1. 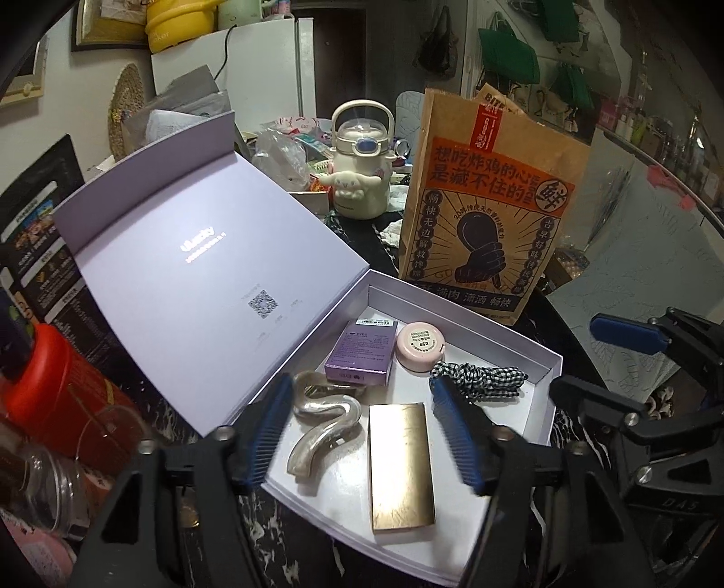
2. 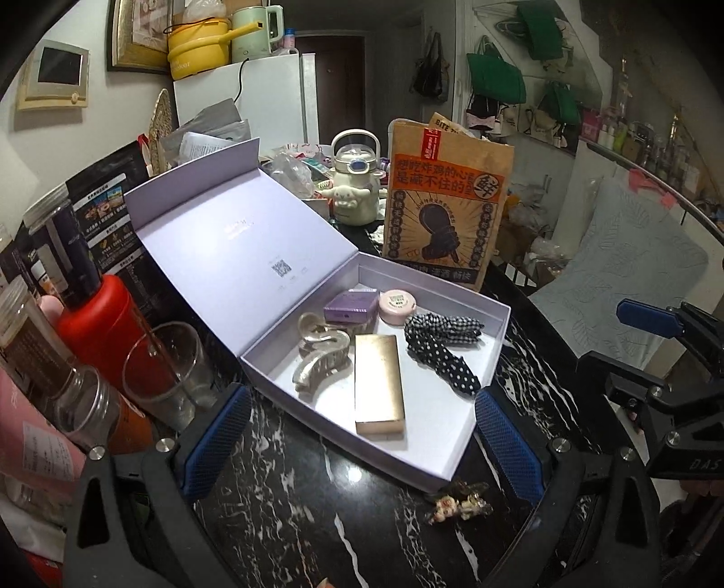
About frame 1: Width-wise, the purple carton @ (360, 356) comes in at 2 inches.
